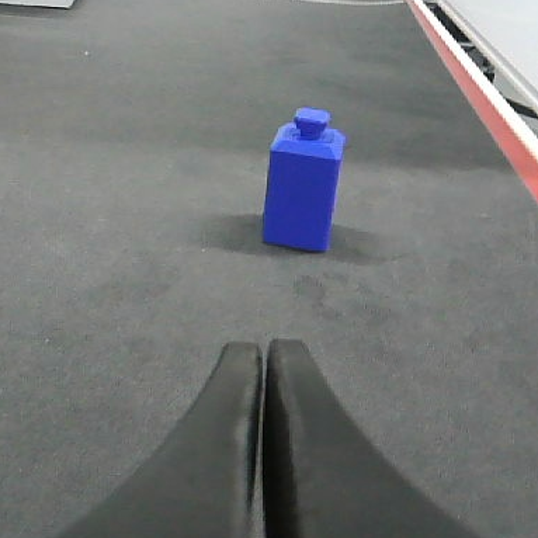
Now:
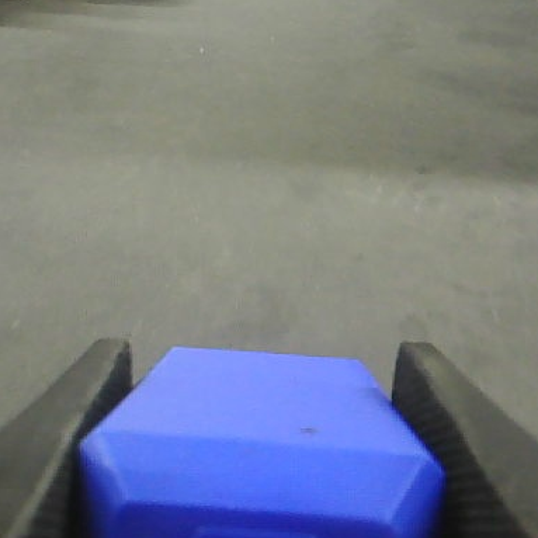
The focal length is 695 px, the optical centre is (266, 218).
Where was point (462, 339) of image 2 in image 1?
[362, 296]
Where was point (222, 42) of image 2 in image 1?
[109, 48]
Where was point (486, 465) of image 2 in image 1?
on the gripper
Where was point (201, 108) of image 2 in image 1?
[82, 98]
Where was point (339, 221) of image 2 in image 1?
[229, 194]
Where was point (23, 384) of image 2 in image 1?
out of view
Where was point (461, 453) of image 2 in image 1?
on the gripper
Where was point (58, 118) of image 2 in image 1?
out of view
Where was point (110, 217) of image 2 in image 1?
out of view
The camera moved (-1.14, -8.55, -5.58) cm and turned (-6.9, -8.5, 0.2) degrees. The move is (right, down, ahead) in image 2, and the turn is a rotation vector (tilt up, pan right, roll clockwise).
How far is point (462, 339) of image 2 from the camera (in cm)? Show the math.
Same point in image 1: (362, 296)
Lens distortion: small
Without the rotation = (362, 296) rotated by (6.9, 8.5, -0.2) degrees = (469, 212)
Disparity in y = 212 - 339 = -127 px
Pixels from centre = 212 - 218 = -6 px
Depth = (focal length * move down - pixels from centre * move ahead) / disparity = (695 * (-8.55) - (-6) * (-5.58)) / (-127) = (-5942.25 - 33.48) / (-127) = -5975.73 / (-127) = 47.1 cm
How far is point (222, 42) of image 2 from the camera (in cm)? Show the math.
Same point in image 1: (109, 48)
Lens distortion: small
Without the rotation = (109, 48) rotated by (6.9, 8.5, -0.2) degrees = (210, -39)
Disparity in y = -39 - 42 = -81 px
Pixels from centre = -39 - 218 = -257 px
Depth = (focal length * move down - pixels from centre * move ahead) / disparity = (695 * (-8.55) - (-257) * (-5.58)) / (-81) = (-5942.25 - 1434.06) / (-81) = -7376.31 / (-81) = 91.1 cm
